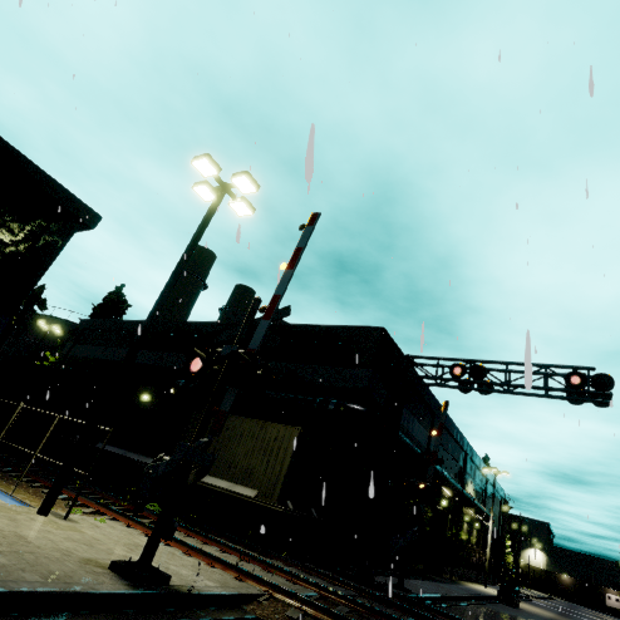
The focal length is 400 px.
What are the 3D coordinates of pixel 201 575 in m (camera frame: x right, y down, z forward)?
(-2.04, 5.10, 7.98)

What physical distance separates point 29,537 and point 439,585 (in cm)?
2301

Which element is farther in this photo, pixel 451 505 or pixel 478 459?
pixel 478 459

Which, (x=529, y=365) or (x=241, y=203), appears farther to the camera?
(x=241, y=203)

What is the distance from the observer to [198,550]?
31.1ft

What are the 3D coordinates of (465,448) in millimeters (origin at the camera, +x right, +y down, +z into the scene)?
(13973, 12379, 34925)

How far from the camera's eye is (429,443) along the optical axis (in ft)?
89.8

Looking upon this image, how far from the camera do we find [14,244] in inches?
695

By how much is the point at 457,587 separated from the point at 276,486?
61.2 ft

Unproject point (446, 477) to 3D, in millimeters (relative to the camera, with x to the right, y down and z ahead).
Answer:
(9087, 11044, 25924)

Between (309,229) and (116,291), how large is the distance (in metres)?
39.9

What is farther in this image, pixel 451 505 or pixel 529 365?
pixel 451 505

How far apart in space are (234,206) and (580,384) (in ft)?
44.2

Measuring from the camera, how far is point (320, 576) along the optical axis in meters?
11.9

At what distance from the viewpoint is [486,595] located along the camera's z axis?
25.6 meters

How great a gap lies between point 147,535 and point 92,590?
5.49 metres

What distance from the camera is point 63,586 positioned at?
17.0 ft

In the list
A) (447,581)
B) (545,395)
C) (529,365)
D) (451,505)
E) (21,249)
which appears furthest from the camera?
(451,505)

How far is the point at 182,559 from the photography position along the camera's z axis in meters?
8.95

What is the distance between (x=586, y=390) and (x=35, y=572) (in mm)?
15432

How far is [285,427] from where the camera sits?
15.3 meters

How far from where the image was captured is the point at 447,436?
31.5 metres

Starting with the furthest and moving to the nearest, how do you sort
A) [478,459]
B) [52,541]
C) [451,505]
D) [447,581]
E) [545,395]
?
[478,459] > [451,505] > [447,581] > [545,395] > [52,541]
